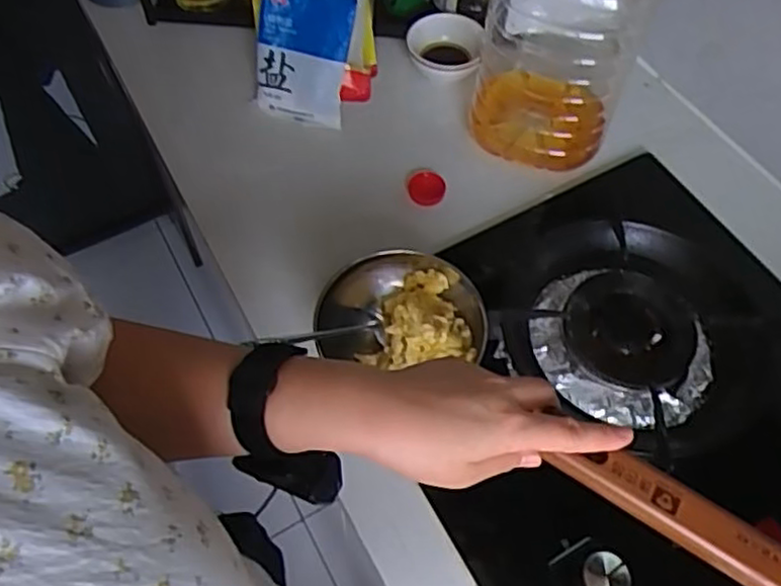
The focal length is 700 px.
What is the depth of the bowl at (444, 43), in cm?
88.8
